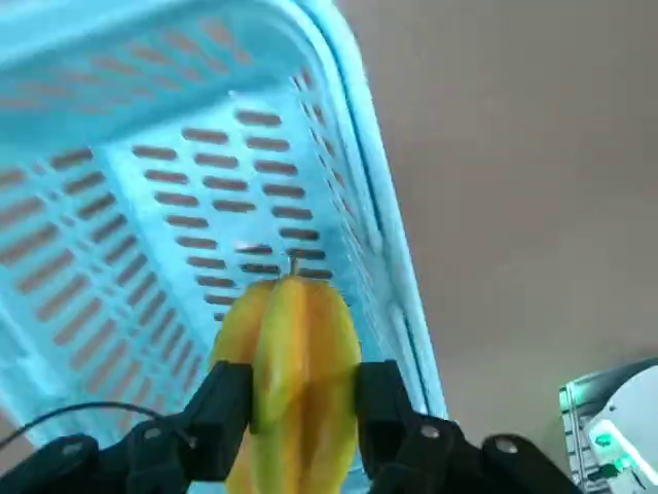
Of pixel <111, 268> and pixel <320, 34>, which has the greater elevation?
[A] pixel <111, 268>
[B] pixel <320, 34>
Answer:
[B] pixel <320, 34>
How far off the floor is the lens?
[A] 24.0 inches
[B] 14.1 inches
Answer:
[B] 14.1 inches
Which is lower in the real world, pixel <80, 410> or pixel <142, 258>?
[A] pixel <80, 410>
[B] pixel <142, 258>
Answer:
[B] pixel <142, 258>
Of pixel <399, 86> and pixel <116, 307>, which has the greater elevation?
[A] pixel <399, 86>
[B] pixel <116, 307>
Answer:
[B] pixel <116, 307>
